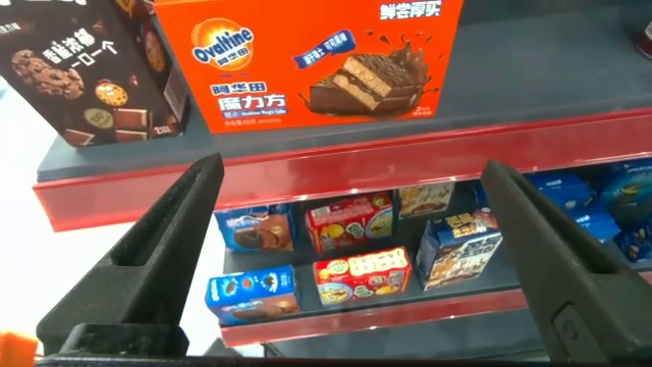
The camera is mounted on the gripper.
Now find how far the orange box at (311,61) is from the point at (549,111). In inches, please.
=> approx. 7.3 in
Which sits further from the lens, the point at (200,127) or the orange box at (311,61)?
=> the point at (200,127)
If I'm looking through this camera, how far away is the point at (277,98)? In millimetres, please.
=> approx. 246 mm
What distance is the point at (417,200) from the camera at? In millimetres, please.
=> approx. 657 mm
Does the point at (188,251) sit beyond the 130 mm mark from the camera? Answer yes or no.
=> no
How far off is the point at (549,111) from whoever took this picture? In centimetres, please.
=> approx. 25.6 cm
